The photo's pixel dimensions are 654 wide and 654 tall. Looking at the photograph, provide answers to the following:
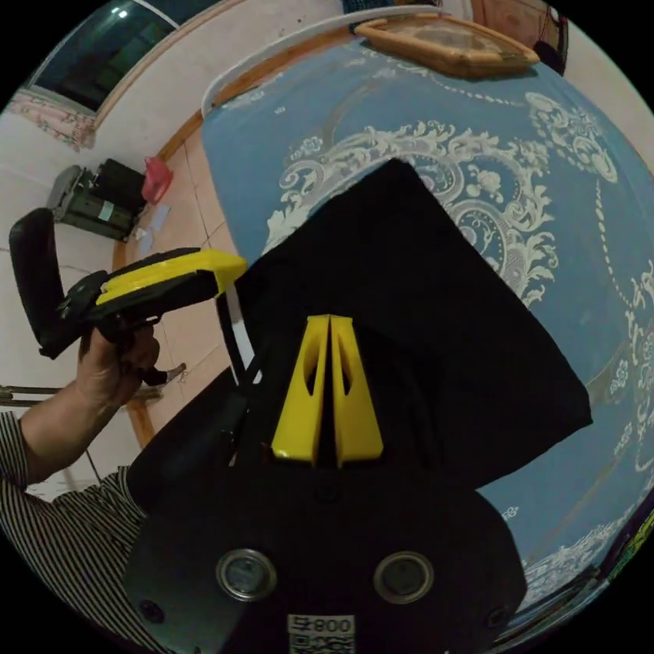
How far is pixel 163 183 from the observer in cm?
217.5

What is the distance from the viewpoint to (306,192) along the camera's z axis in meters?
0.465

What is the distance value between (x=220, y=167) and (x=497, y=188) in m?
0.834

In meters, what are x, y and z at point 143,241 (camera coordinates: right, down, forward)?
(-2.808, -1.301, 2.469)

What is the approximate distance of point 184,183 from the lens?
7.205 feet

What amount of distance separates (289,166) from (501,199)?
0.525m

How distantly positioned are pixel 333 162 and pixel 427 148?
0.228 m

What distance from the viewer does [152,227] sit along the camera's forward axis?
2.392 meters

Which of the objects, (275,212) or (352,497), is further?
(275,212)

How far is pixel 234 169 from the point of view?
1.863 ft

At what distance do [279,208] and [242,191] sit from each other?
6.84 inches

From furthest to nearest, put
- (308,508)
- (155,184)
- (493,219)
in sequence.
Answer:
(155,184) > (493,219) > (308,508)

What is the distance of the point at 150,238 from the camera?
237.7 cm

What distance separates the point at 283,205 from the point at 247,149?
1.128 ft

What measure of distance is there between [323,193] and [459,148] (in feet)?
1.133

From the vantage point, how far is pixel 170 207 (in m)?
2.255

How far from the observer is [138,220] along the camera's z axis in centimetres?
260.9

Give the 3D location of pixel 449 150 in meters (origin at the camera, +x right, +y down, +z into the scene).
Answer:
(0.280, -0.400, 0.351)

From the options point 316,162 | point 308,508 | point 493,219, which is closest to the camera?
point 308,508

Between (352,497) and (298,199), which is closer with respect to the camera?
(352,497)

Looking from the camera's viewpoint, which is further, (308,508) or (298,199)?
(298,199)

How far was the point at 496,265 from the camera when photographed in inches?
12.59

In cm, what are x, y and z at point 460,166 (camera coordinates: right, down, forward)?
(29.2, -34.6, 34.3)
